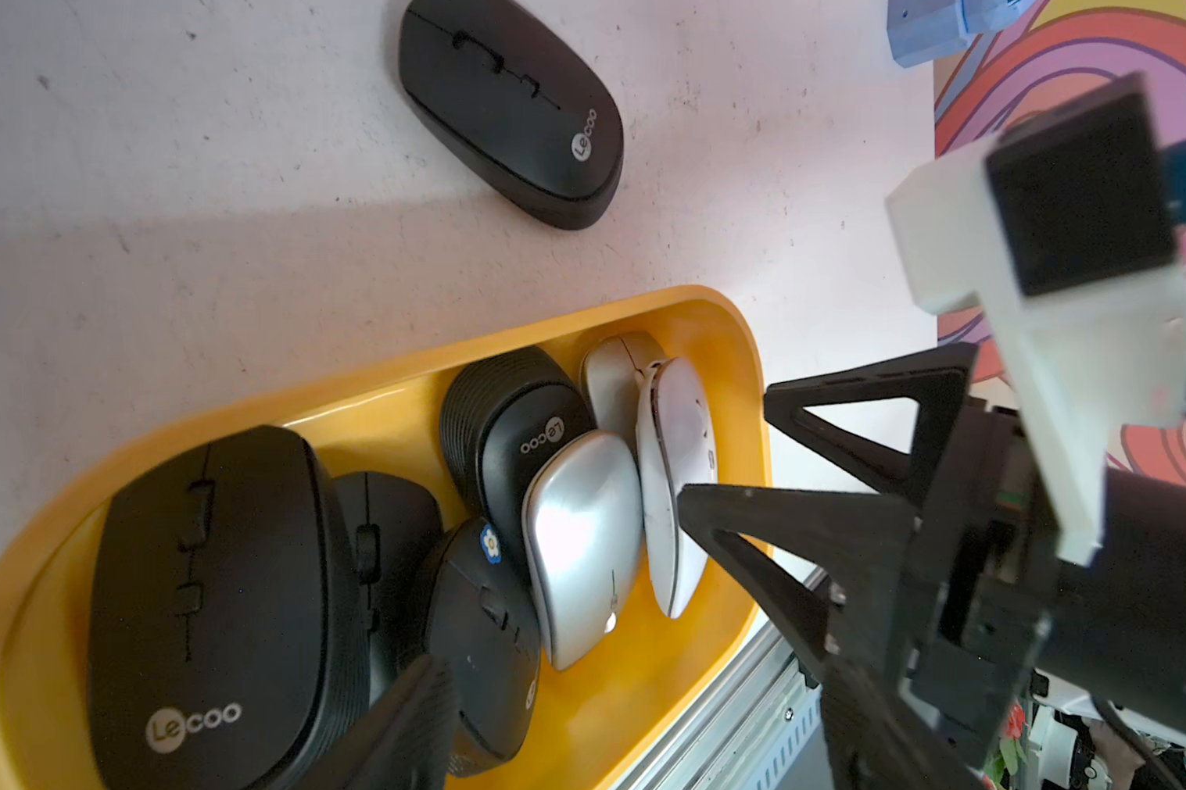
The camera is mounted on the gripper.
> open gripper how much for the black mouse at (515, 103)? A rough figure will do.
The black mouse at (515, 103): about 6cm.
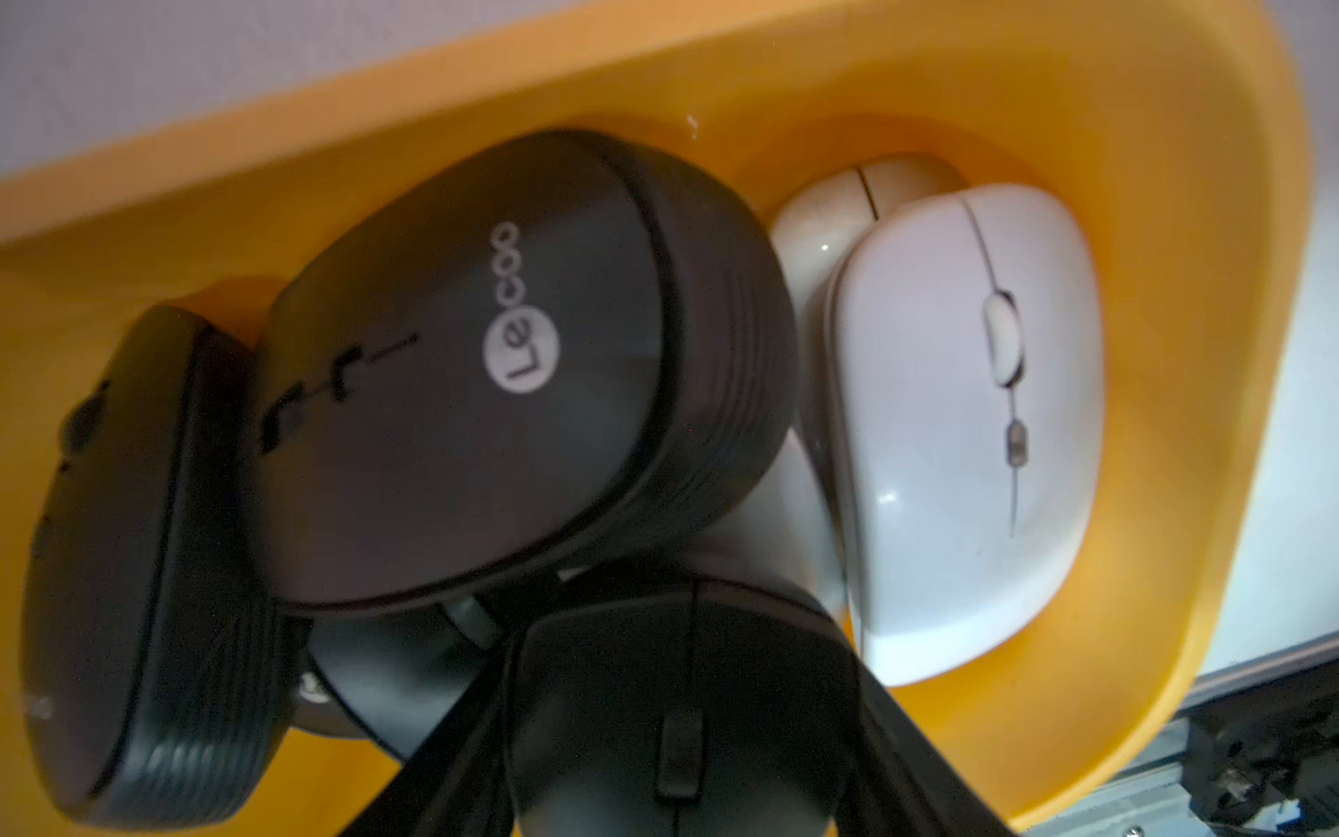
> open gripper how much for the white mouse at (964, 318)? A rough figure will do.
The white mouse at (964, 318): about 6cm.
